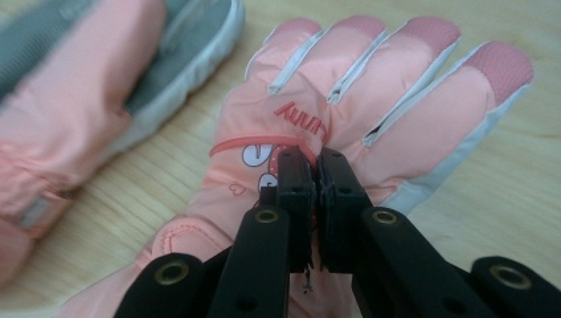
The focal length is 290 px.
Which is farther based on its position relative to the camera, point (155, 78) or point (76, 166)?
point (155, 78)

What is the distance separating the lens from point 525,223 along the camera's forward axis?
157 millimetres

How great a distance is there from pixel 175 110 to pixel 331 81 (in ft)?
0.290

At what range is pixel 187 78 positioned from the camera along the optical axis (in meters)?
0.152

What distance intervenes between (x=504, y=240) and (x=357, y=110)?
114 mm

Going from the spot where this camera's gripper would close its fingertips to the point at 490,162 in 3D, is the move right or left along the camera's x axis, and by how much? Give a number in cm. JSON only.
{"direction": "right", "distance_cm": 11.7}

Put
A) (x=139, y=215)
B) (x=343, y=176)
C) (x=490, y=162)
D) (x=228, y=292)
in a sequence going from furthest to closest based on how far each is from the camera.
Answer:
1. (x=490, y=162)
2. (x=139, y=215)
3. (x=343, y=176)
4. (x=228, y=292)

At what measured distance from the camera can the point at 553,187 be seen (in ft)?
0.545

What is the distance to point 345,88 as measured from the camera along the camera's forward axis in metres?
0.120

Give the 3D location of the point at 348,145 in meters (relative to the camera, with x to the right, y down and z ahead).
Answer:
(0.029, -0.006, 0.121)

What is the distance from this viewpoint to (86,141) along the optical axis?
0.391 ft

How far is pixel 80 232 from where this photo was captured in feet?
0.459

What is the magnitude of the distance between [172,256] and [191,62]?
119 millimetres

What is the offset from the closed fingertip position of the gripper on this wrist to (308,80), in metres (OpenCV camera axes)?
(0.004, -0.043, 0.014)

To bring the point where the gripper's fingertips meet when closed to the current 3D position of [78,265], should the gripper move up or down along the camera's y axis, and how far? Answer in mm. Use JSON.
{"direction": "down", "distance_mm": 42}

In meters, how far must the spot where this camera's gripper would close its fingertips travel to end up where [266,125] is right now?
0.026

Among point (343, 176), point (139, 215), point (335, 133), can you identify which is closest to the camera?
point (343, 176)

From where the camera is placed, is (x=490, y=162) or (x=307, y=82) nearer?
(x=307, y=82)

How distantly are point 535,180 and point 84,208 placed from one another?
9.84 inches

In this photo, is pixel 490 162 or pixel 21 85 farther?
pixel 490 162

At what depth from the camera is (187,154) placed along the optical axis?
159 millimetres

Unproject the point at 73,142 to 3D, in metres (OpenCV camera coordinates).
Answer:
(-0.085, -0.007, 0.118)

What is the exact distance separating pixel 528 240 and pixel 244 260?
0.172 metres

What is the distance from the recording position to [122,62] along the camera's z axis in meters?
0.124

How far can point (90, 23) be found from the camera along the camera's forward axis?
126mm

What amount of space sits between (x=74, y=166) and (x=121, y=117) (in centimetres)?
2.8

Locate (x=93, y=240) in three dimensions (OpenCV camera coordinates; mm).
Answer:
(-91, 39, 139)
